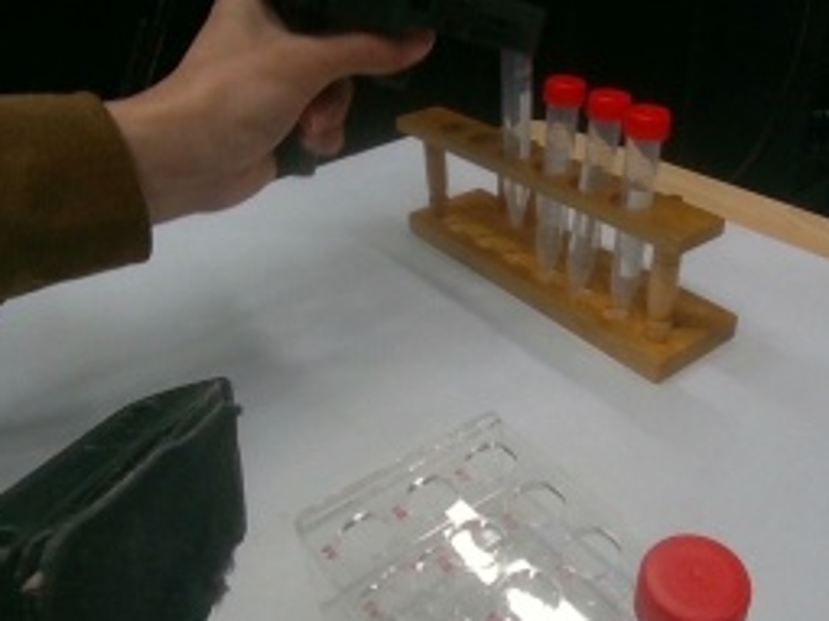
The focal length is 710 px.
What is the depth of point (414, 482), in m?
0.231
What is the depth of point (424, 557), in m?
0.207
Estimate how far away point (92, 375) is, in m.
0.396
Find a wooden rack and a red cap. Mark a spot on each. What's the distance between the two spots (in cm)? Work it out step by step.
Wooden rack: pixel (674, 326), depth: about 39.3 cm
Red cap: pixel (694, 599), depth: about 12.8 cm
Difference across the image: about 8.6 cm
Depth difference = 39.3 - 12.8 = 26.5 cm
Straight-line distance = sqrt(difference across the image^2 + depth difference^2) = sqrt(8.6^2 + 26.5^2) = 27.9 cm
